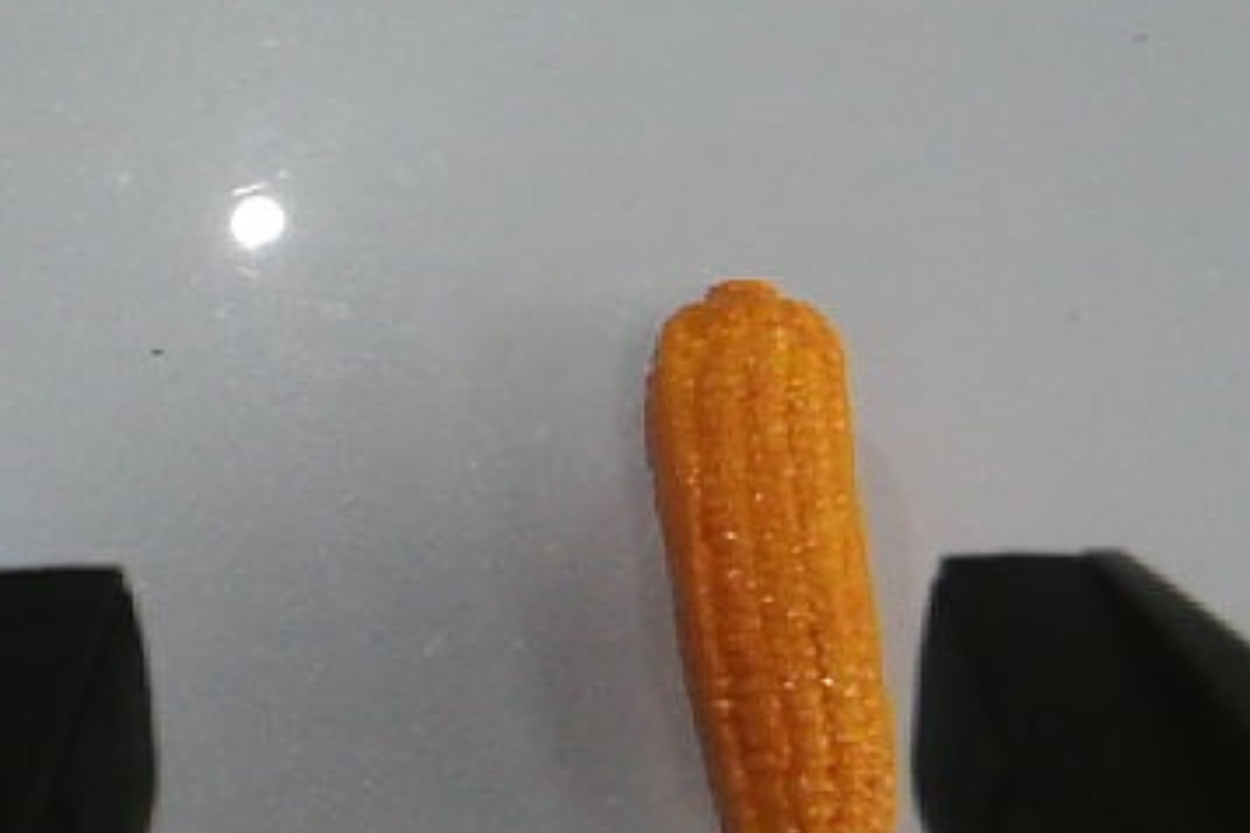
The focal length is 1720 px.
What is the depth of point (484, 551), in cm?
41.1
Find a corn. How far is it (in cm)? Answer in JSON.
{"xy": [751, 421], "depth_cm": 37.3}
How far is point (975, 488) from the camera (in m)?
0.405
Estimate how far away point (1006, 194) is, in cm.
44.1
